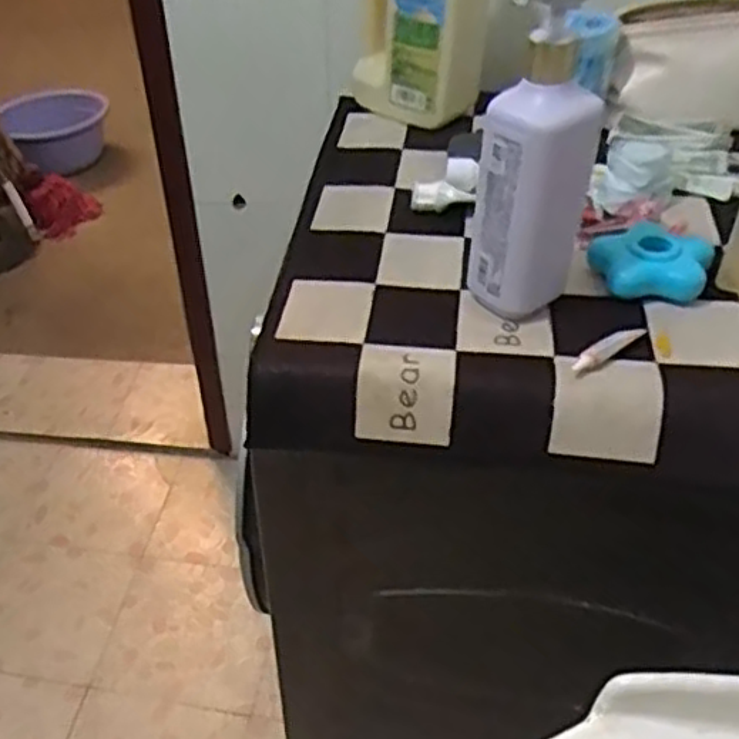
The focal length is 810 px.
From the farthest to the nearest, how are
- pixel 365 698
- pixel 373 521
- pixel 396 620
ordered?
pixel 365 698 > pixel 396 620 > pixel 373 521

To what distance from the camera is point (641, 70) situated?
3.240 ft

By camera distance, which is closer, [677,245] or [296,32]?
[677,245]

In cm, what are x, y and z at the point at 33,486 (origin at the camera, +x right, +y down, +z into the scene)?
(-72.8, 25.1, 165.6)

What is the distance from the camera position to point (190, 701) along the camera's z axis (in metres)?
1.31

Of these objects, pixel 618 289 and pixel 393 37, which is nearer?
pixel 618 289

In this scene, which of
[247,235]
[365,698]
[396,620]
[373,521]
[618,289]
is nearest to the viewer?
[618,289]

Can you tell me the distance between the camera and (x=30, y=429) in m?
1.73

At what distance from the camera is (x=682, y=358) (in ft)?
2.36

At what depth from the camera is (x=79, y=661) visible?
4.409 feet

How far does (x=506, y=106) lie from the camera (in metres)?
0.66

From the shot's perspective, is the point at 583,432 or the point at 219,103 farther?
the point at 219,103

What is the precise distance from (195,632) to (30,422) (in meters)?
0.66

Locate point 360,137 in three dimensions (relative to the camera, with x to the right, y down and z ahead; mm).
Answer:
(-16, -284, 1059)

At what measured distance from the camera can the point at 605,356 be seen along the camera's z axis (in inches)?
27.56

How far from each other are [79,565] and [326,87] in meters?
0.97

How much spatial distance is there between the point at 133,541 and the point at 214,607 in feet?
0.75

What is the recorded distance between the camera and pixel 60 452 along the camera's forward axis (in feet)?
5.63

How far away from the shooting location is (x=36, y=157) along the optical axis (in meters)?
2.58

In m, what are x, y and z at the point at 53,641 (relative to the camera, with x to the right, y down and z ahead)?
(-0.575, 0.496, 1.367)

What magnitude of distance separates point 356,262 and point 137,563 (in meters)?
0.93

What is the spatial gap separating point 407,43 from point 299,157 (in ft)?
1.16

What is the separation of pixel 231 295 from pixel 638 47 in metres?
0.74
